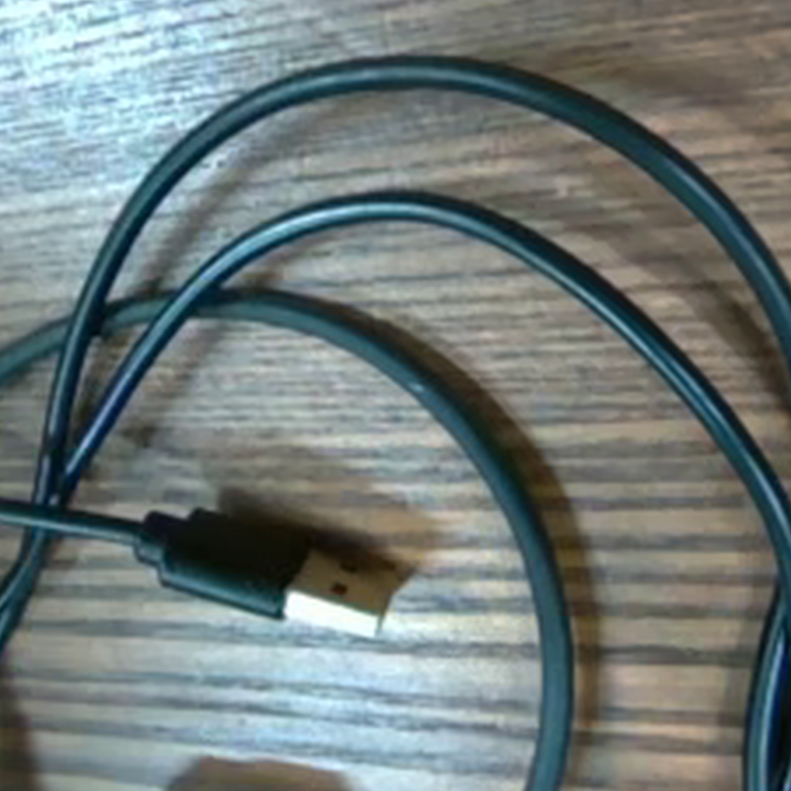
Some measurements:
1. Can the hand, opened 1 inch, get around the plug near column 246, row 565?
Yes
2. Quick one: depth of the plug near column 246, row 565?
Maybe 0.150 metres.
